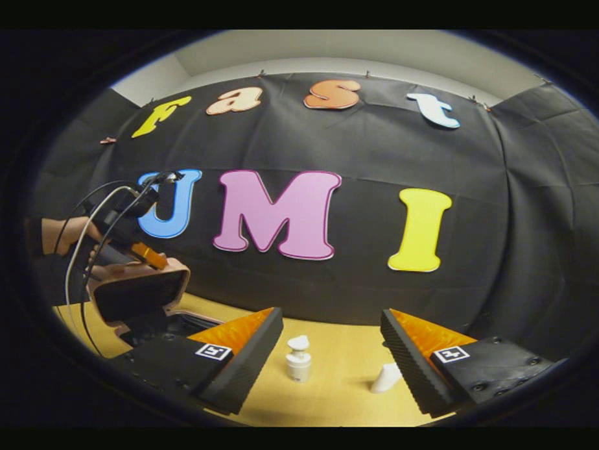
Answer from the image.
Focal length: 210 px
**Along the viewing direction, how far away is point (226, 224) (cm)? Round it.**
62 cm

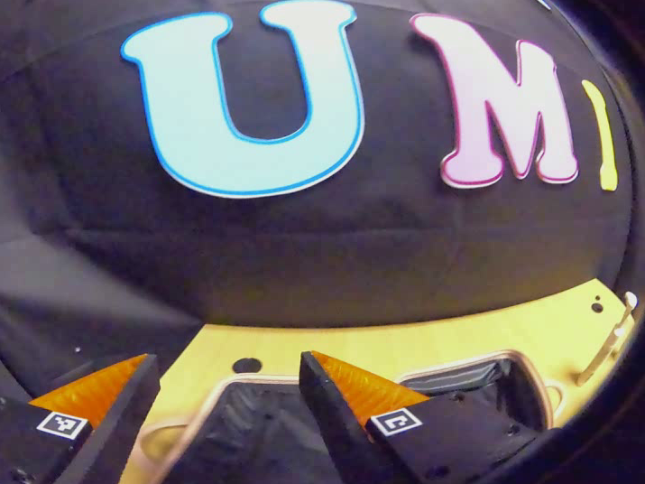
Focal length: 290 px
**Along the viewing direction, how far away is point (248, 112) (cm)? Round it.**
33 cm

